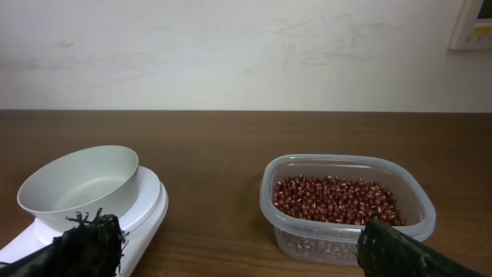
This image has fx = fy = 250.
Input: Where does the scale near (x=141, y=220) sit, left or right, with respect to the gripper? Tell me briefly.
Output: For the scale near (x=141, y=220), it's left.
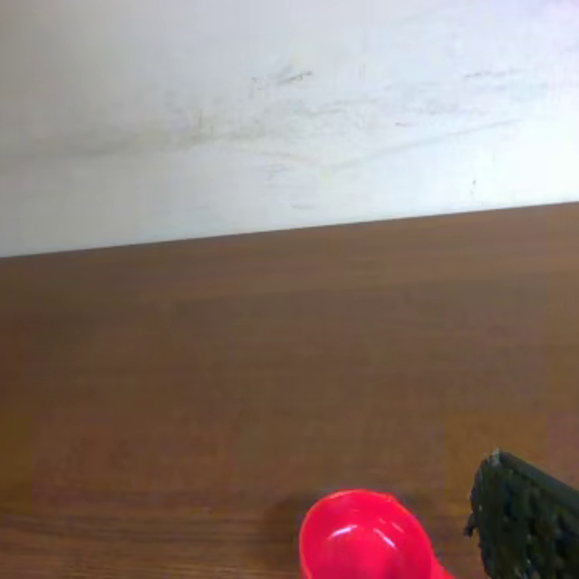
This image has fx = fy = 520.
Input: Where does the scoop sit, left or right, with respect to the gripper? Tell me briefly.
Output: For the scoop, it's right.
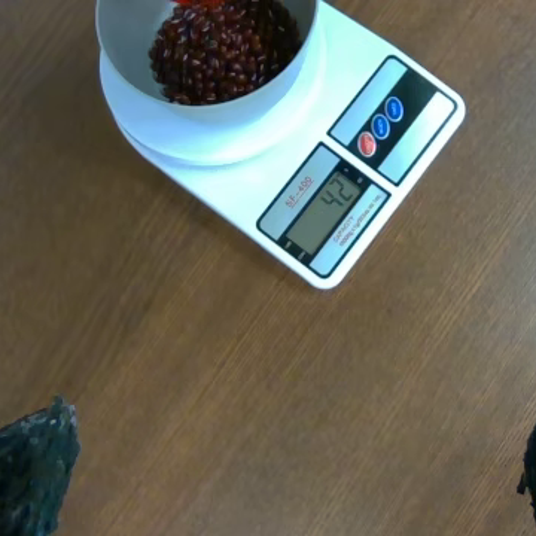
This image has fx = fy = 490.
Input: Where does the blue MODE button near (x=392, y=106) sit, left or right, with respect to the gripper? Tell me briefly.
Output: For the blue MODE button near (x=392, y=106), it's right.
